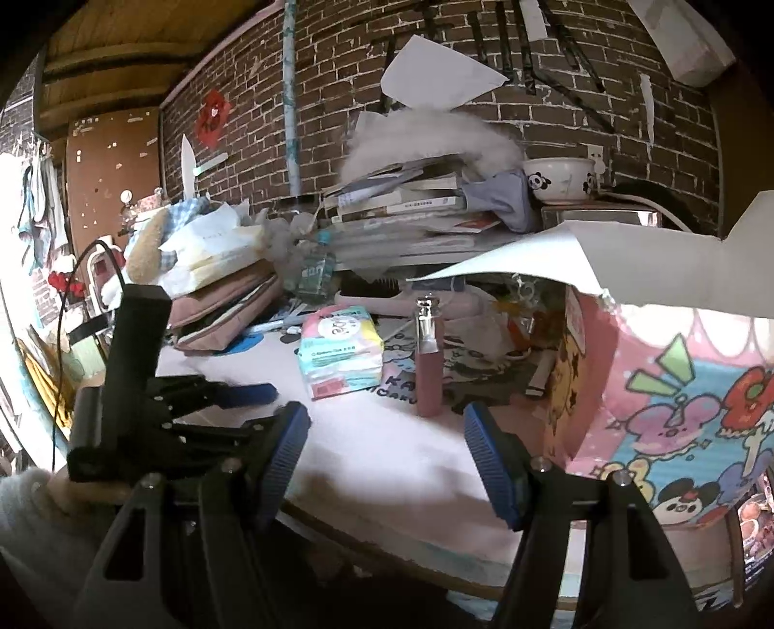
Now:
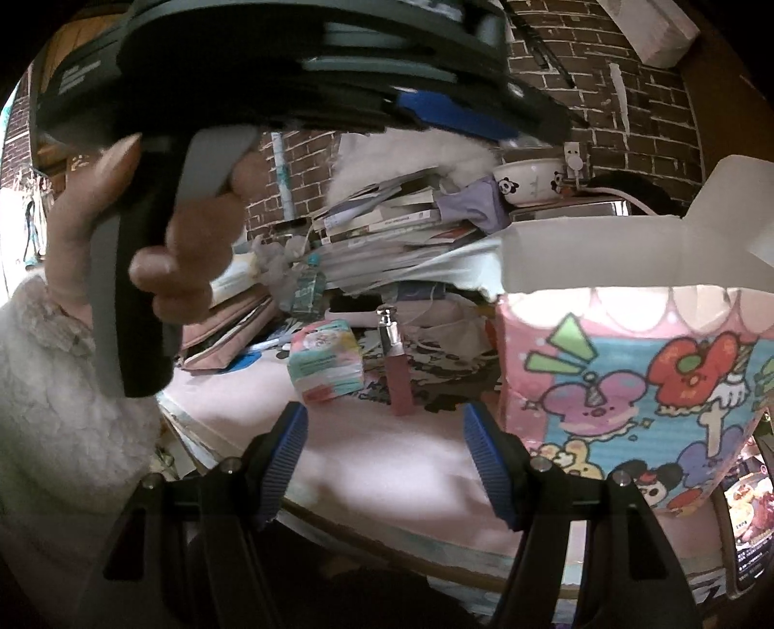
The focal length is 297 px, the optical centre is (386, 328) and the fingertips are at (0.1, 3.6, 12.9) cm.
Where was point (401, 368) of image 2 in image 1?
[435, 366]
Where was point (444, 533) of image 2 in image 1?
[454, 542]
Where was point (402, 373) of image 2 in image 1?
[435, 372]
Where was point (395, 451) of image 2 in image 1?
[412, 453]
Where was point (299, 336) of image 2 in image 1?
[312, 321]
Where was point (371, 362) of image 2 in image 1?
[388, 354]
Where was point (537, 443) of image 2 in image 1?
[603, 462]
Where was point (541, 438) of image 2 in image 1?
[609, 456]
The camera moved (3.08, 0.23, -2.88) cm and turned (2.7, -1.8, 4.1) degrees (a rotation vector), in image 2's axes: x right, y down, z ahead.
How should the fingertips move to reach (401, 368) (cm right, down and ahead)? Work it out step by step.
Match in image 1: (435, 366)
Lens distortion: small
With the camera's turn undone = (435, 366) rotated by (-2.7, 1.8, -4.1) degrees = (448, 377)
Parallax in x = 448 - 401 = 47 px
Pixels from centre = 448 - 386 = 62 px
Depth = (focal length · move right - pixels from centre · move ahead) / parallax = (297 · 3.08 - 62 · (-2.88)) / 47 = (914.76 - (-178.56)) / 47 = 1093.32 / 47 = 23.3 cm
Right of the camera = (x - centre x) · depth / focal length = (401 - 386) · 23.3 / 297 = 1.2 cm
Down from the camera = (y - centre y) · depth / focal length = (368 - 328) · 23.3 / 297 = 3.1 cm
From the fingertips = (right, down, depth) - fingertips = (1.2, 3.1, 23.3) - (0.1, 3.6, 12.9) = (1.1, -0.5, 10.4) cm
Between the fingers? no
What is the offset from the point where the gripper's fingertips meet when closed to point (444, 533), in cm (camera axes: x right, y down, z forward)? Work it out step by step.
Match in image 1: (454, 542)
Lens distortion: too large to triangulate
Estimated depth ≈ 13.9 cm
Right of the camera ≈ 3.4 cm
Down from the camera ≈ 11.9 cm
From the fingertips = (right, down, depth) - fingertips = (3.4, 11.9, 13.9) - (0.1, 3.6, 12.9) = (3.3, 8.3, 1.0) cm
Between the fingers? no
